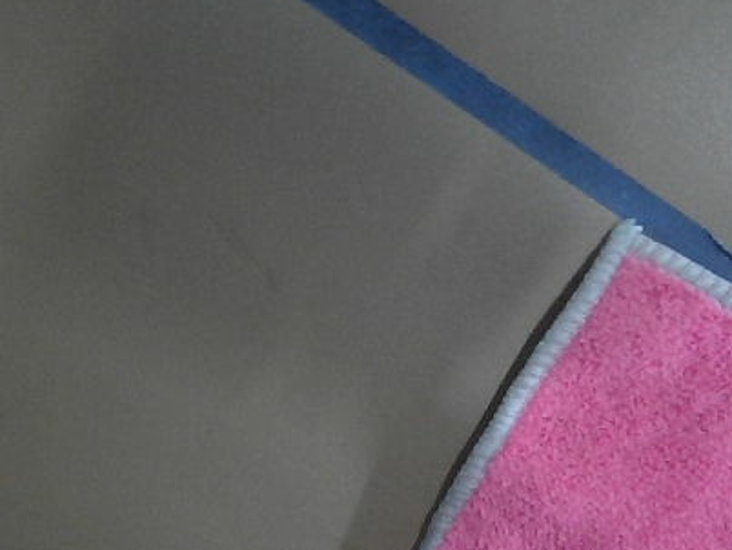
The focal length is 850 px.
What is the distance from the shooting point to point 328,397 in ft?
0.72

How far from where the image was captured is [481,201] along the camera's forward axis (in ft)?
0.71

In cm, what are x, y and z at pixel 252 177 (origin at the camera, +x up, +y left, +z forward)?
(2.4, 2.8, 21.8)

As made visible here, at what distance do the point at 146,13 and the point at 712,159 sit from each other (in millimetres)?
147

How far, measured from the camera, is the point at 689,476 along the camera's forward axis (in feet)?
0.70

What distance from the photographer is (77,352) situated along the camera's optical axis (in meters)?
0.22

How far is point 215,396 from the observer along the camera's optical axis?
218mm

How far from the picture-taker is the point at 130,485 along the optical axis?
0.22m

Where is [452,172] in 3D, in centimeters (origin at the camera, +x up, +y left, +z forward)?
(2.6, -2.2, 21.7)

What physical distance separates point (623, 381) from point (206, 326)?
108 mm

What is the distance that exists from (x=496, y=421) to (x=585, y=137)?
0.08 meters

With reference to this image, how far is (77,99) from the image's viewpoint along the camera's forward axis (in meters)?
0.22

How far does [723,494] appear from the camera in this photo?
0.705 ft

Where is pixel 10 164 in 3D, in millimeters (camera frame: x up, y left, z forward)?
(27, 87, 218)

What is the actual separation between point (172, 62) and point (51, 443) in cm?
10.0

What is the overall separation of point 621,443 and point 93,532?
13.8cm

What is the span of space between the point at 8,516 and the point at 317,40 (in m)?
0.14

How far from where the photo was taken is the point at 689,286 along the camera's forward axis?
212 mm
